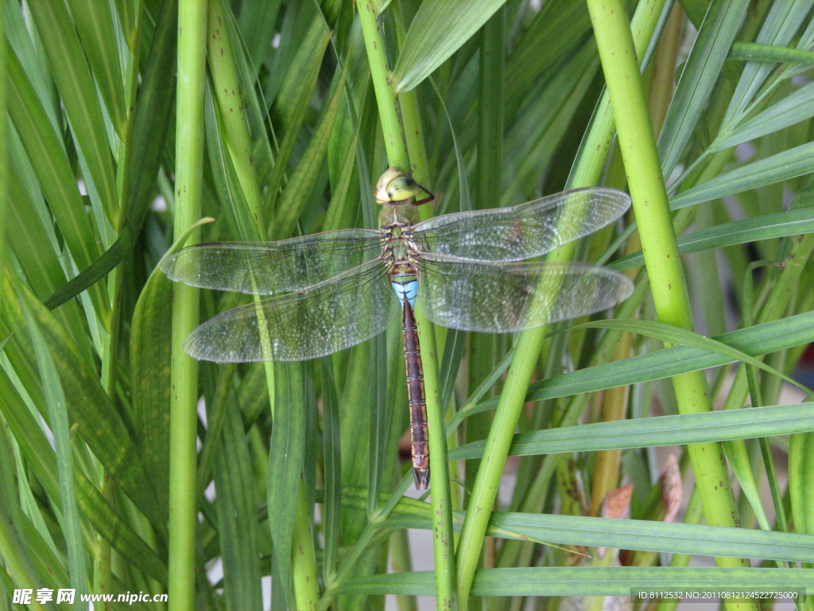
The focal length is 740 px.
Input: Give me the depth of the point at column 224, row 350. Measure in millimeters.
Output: About 161mm.
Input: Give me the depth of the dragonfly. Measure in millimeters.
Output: About 179mm.
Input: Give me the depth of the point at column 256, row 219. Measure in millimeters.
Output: About 161mm.
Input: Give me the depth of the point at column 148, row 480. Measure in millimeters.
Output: About 171mm.
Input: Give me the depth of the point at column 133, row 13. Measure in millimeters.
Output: About 168mm.
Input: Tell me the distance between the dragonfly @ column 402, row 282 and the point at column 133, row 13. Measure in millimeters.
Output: About 87mm.
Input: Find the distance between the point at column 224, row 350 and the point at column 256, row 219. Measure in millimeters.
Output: About 30mm.
